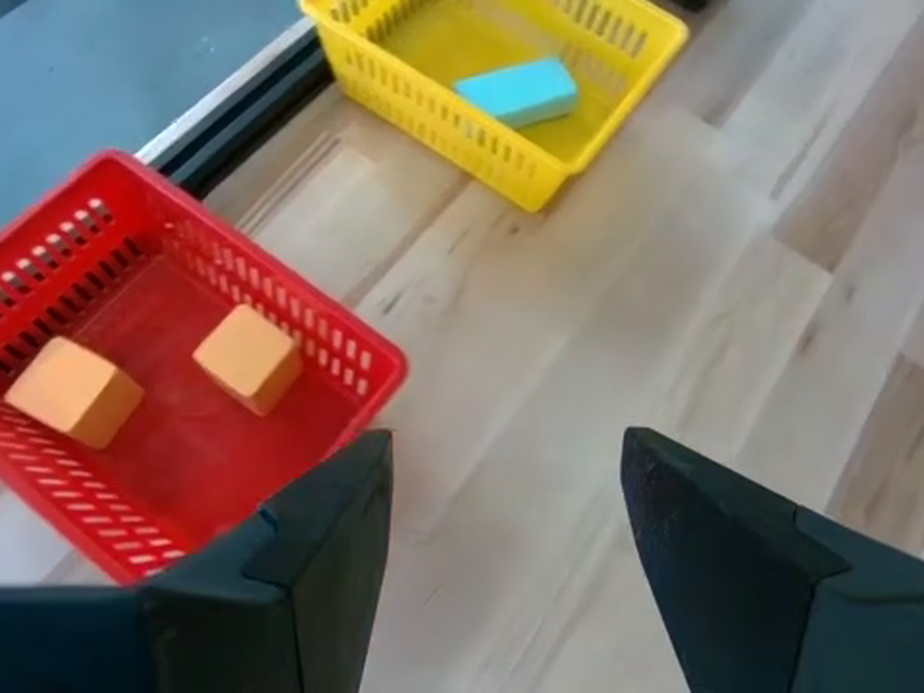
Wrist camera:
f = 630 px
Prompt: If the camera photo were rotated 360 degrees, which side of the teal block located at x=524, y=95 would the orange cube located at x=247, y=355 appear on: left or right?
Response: left

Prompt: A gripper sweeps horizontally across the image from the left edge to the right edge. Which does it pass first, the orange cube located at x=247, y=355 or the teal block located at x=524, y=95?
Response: the orange cube

